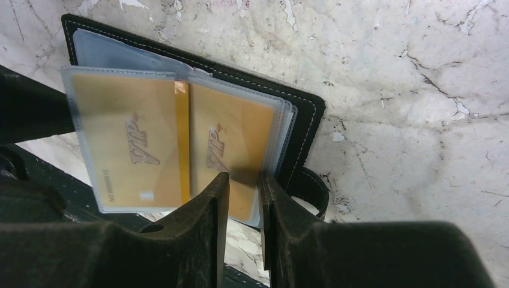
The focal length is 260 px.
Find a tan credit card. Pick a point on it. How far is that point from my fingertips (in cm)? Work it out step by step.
Where the fingertips would meet: pixel (244, 177), depth ≈ 14.9 cm
Tan credit card: pixel (133, 109), depth ≈ 13.3 cm
Ahead = object depth − fingertip depth = 13.3 − 14.9 = -1.6 cm
Right of the fingertips ≈ -5.6 cm
Down from the fingertips ≈ -3.7 cm
Distance = √(ahead² + right² + down²) = √((-1.6)² + (-5.6)² + (-3.7)²) = 6.9 cm
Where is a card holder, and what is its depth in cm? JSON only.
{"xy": [301, 182], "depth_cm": 14.5}
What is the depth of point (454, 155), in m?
0.113
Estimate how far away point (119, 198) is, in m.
0.161
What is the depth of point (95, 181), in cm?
15.1
